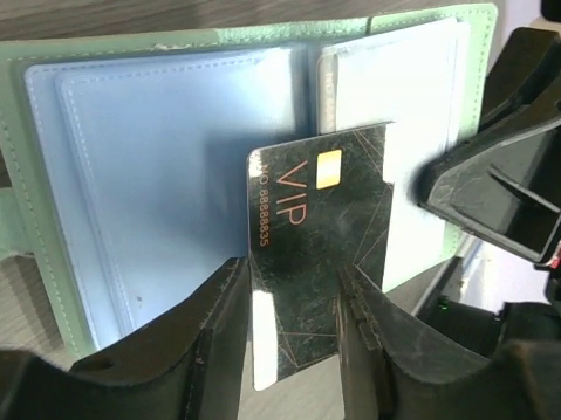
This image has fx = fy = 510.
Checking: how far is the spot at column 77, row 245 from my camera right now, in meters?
0.126
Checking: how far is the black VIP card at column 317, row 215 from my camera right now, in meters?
0.148
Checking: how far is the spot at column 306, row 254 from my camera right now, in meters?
0.151
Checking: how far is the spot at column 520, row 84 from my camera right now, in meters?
0.215
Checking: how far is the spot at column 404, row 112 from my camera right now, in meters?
0.157
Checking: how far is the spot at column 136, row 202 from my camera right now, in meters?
0.129
